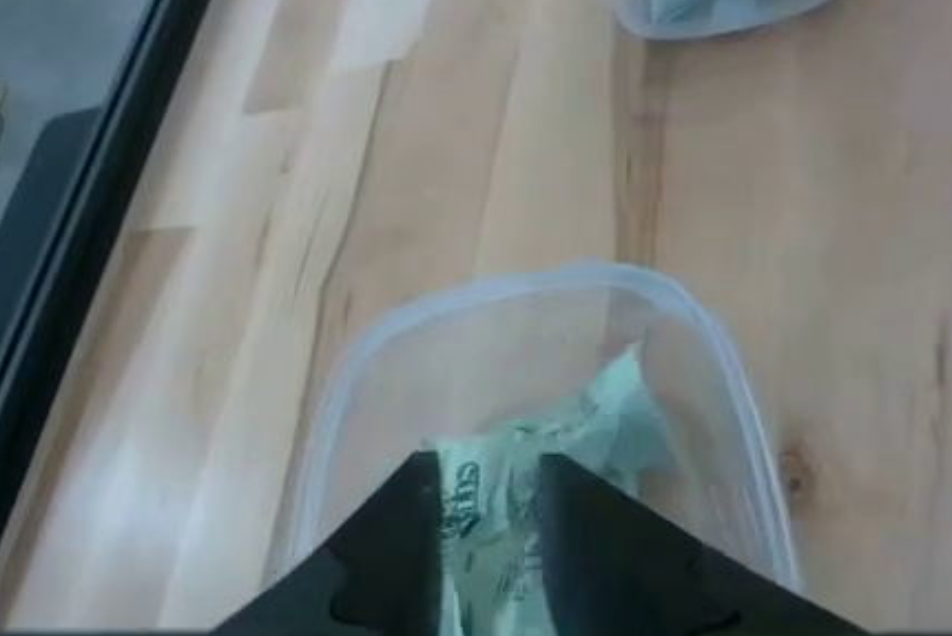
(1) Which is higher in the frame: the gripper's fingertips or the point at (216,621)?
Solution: the gripper's fingertips
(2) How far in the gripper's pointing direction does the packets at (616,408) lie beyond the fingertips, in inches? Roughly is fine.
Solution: ~2 inches
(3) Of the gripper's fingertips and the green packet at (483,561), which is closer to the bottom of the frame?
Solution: the green packet at (483,561)
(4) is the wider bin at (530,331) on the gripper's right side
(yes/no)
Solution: yes
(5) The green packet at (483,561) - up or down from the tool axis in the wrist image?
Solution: down
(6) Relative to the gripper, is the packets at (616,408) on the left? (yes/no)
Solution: no
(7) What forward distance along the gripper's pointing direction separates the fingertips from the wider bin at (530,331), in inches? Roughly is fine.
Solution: ~4 inches
